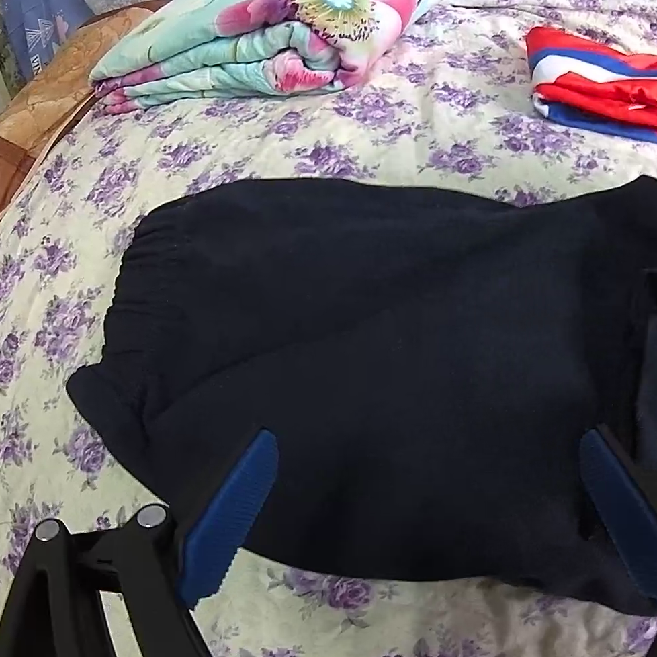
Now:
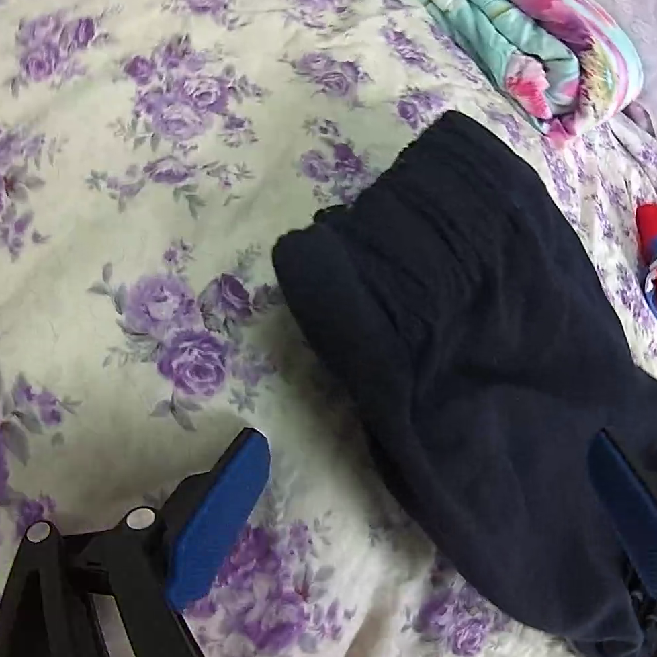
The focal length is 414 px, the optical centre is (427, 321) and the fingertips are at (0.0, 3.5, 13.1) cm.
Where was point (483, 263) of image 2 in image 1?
[169, 307]
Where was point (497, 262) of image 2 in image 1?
[181, 295]
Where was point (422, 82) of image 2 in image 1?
[198, 170]
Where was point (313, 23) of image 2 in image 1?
[115, 210]
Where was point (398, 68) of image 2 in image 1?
[176, 181]
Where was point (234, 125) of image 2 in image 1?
[91, 323]
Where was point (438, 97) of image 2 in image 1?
[207, 172]
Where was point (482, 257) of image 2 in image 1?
[167, 304]
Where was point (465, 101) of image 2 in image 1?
[235, 148]
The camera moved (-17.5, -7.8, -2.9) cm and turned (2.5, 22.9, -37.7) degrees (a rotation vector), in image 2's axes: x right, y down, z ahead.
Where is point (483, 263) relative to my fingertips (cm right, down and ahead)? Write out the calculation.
Same point in image 1: (169, 307)
Lens distortion: too large to triangulate
Depth ≈ 14.7 cm
Right of the camera = (x - centre x) × depth / focal length = (483 - 427) × 14.7 / 414 = 2.0 cm
Down from the camera = (y - centre y) × depth / focal length = (263 - 321) × 14.7 / 414 = -2.1 cm
From the fingertips = (right, down, depth) - fingertips = (2.0, -2.1, 14.7) - (0.0, 3.5, 13.1) = (2.0, -5.6, 1.6) cm
Is that point where the fingertips would close? no
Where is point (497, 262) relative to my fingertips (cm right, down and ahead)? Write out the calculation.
Same point in image 1: (181, 295)
Lens distortion: too large to triangulate
Depth ≈ 15.1 cm
Right of the camera = (x - centre x) × depth / focal length = (497 - 427) × 15.1 / 414 = 2.6 cm
Down from the camera = (y - centre y) × depth / focal length = (262 - 321) × 15.1 / 414 = -2.2 cm
From the fingertips = (right, down, depth) - fingertips = (2.6, -2.2, 15.1) - (0.0, 3.5, 13.1) = (2.6, -5.7, 2.0) cm
Is that point where the fingertips would close? no
